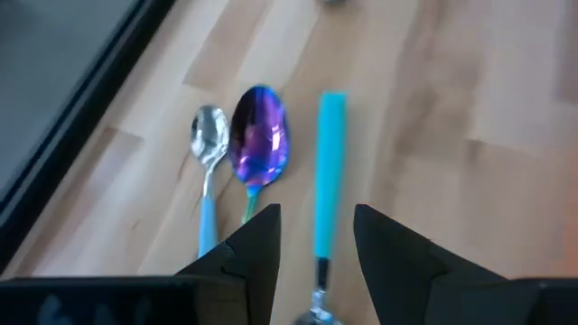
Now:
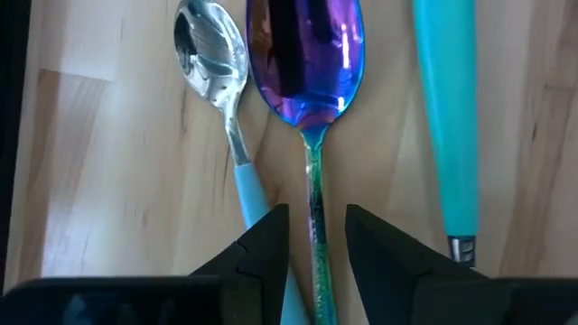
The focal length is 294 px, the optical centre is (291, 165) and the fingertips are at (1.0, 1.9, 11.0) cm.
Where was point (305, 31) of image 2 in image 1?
[258, 129]
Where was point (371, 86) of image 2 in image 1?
[291, 170]
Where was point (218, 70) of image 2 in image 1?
[209, 144]
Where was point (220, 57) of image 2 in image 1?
[213, 137]
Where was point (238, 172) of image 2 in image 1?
[204, 205]
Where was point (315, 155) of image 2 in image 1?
[251, 202]
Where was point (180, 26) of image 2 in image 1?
[196, 118]
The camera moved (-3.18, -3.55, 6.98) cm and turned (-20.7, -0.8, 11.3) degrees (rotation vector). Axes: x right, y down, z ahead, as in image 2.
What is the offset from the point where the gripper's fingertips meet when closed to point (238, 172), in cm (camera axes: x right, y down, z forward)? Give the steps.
Match in image 1: (204, 205)
Lens distortion: small
Corrected for the turn = (204, 205) rotated by (20.7, 0.8, -11.3) degrees = (207, 114)
Parallax in y = 114 - 172 = -58 px
Pixels from centre = 114 - 165 = -51 px
Depth = (focal length * move down - pixels from centre * move ahead) / parallax = (294 * (-3.55) - (-51) * 6.98) / (-58) = (-1043.7 - (-355.98)) / (-58) = -687.72 / (-58) = 11.9 cm
Right of the camera = (x - centre x) * depth / focal length = (238 - 291) * 11.9 / 294 = -2.1 cm
Down from the camera = (y - centre y) * depth / focal length = (172 - 165) * 11.9 / 294 = 0.3 cm
Offset = (right, down, depth) - fingertips = (-2.1, 0.3, 11.9) - (1.0, 1.9, 11.0) = (-3.1, -1.6, 0.9) cm
Between the fingers? maybe
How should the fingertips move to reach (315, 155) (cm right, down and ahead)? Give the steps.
Match in image 1: (251, 202)
Lens distortion: small
Corrected for the turn = (251, 202) rotated by (20.7, 0.8, -11.3) degrees = (252, 102)
Parallax in x = 252 - 315 = -63 px
Pixels from centre = 252 - 291 = -39 px
Depth = (focal length * move right - pixels from centre * move ahead) / parallax = (294 * (-3.18) - (-39) * 6.98) / (-63) = (-934.92 - (-272.22)) / (-63) = -662.7 / (-63) = 10.5 cm
Right of the camera = (x - centre x) * depth / focal length = (315 - 291) * 10.5 / 294 = 0.9 cm
Down from the camera = (y - centre y) * depth / focal length = (155 - 165) * 10.5 / 294 = -0.4 cm
Offset = (right, down, depth) - fingertips = (0.9, -0.4, 10.5) - (1.0, 1.9, 11.0) = (-0.1, -2.3, -0.5) cm
Between the fingers? no
